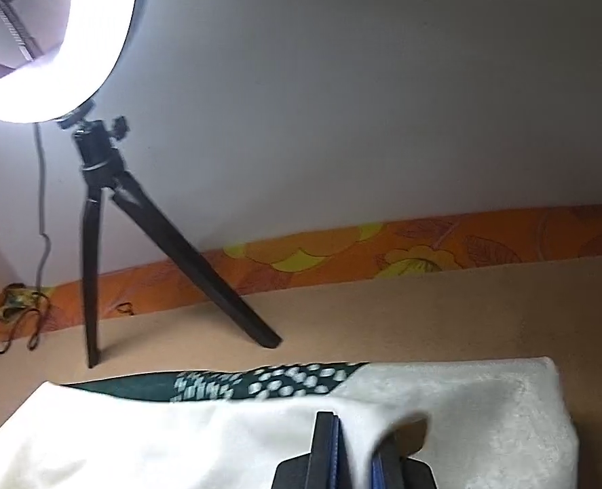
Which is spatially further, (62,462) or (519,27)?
(519,27)

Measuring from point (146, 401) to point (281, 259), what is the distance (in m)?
0.213

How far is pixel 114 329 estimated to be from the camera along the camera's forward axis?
1.197ft

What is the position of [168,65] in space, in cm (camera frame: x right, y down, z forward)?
(-11.3, -15.4, 32.0)

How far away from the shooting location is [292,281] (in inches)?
13.87

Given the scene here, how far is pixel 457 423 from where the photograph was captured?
0.486ft

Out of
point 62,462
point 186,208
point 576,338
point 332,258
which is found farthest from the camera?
point 186,208

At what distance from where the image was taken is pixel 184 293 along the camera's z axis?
1.250 feet

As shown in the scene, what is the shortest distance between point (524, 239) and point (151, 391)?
31.1 centimetres

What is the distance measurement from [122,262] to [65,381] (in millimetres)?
163

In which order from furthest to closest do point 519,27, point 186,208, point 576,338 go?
1. point 186,208
2. point 519,27
3. point 576,338

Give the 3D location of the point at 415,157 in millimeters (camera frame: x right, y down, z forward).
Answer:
(97, -78, 351)

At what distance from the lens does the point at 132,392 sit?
200 mm

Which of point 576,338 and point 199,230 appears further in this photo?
point 199,230

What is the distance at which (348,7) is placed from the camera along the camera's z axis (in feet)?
0.928

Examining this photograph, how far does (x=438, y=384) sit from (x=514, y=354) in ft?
0.342

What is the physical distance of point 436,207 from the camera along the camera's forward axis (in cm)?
37.6

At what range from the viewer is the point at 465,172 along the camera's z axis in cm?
35.1

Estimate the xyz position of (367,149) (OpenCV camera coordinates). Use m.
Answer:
(0.056, -0.083, 0.353)

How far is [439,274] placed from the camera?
1.034 feet

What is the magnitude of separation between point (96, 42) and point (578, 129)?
368mm

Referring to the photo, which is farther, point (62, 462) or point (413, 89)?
point (413, 89)

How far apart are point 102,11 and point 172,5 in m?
0.155
